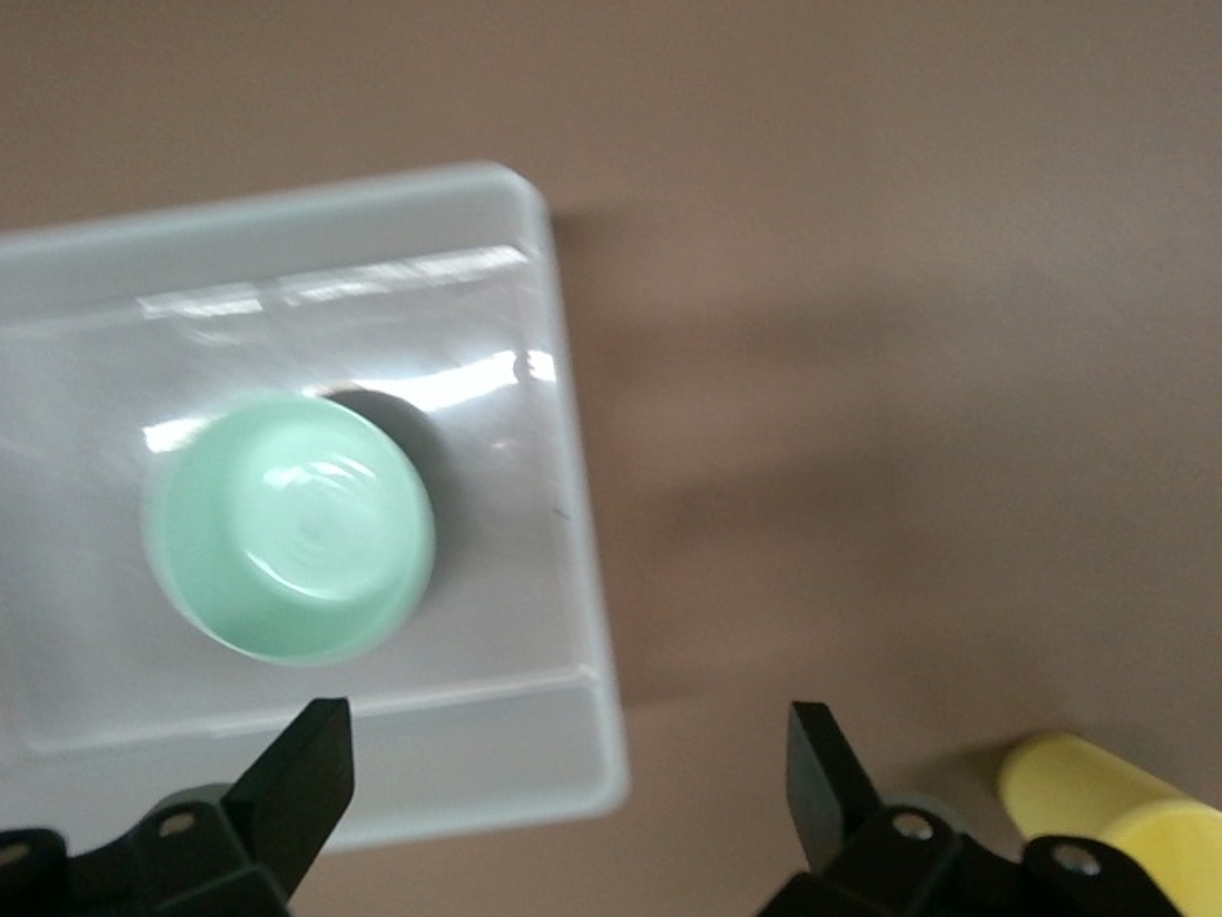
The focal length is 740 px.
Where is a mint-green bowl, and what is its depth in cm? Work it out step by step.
Pixel: (291, 516)
Endpoints: (196, 435), (391, 631)
Size in the image = sqrt((391 - 196)**2 + (631 - 435)**2) = 276 px
Actual size ~ 12.7 cm
Depth = focal length * actual size / size in the image = 740 * 12.7 / 276 = 34.1 cm
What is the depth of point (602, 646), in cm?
28.3
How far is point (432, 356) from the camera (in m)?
0.356
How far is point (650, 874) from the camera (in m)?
0.394
